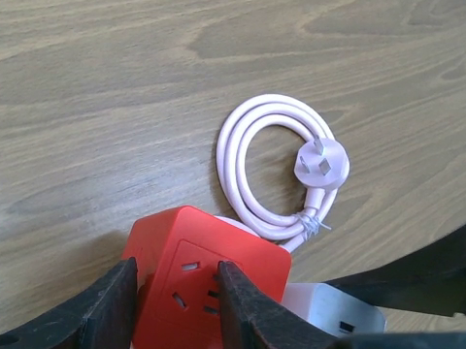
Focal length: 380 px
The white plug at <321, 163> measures 3.4 cm across.
